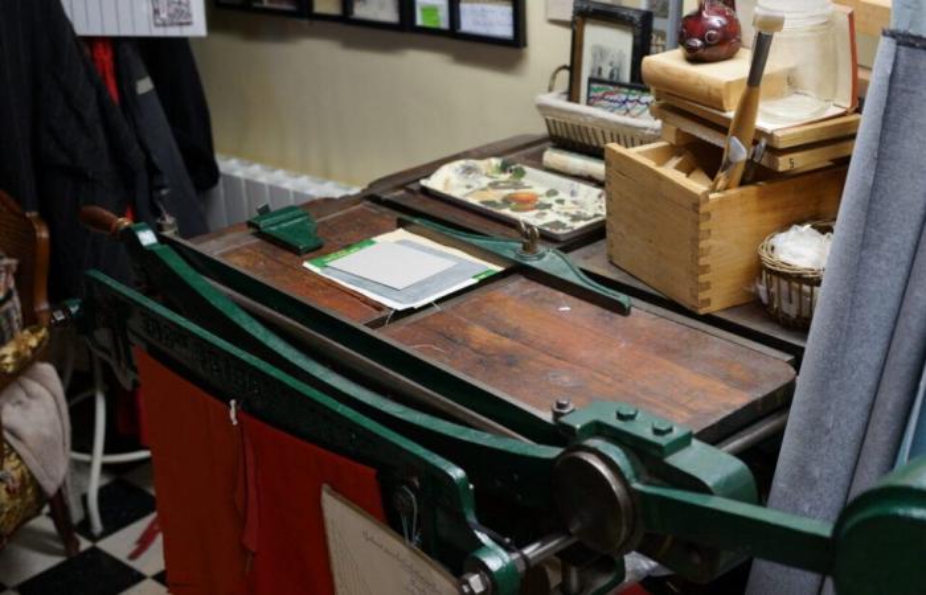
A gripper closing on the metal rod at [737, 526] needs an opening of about 0.05 m.
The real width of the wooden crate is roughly 0.30 m.
